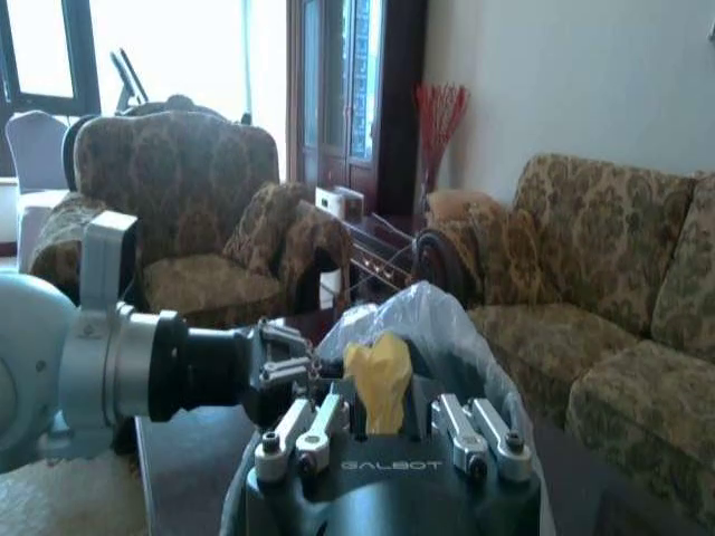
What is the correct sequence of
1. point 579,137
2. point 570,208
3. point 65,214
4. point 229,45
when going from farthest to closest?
point 229,45 > point 579,137 > point 570,208 > point 65,214

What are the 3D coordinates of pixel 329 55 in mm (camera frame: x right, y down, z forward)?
(-292, -1525, 3399)

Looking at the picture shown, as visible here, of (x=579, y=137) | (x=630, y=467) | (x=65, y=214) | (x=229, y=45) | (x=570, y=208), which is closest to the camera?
(x=630, y=467)

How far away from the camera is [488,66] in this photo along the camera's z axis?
2450mm

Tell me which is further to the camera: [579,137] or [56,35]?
[56,35]

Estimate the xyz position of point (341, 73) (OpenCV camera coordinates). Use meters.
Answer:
(-0.171, -1.350, 3.279)

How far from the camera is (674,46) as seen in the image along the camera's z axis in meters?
1.649

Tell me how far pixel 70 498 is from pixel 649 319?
2268mm

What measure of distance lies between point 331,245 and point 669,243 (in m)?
1.425

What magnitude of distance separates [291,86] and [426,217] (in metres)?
2.191

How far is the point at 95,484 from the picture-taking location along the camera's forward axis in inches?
51.40

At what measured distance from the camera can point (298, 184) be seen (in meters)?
1.834

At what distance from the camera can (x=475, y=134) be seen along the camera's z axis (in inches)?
101.48

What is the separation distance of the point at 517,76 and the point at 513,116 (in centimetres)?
18.2

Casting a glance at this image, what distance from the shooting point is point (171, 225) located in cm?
185.1

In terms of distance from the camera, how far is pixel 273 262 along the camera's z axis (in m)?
1.771

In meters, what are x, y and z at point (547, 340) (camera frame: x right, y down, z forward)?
(0.712, 0.193, 1.370)

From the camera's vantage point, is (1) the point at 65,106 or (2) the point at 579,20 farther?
(1) the point at 65,106

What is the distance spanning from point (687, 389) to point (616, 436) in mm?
296

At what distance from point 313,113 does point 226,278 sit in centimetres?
242.1

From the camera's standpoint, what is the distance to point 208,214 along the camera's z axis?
1.954m

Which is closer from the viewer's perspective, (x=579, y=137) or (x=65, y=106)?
(x=579, y=137)

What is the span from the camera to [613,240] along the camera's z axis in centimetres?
161.3
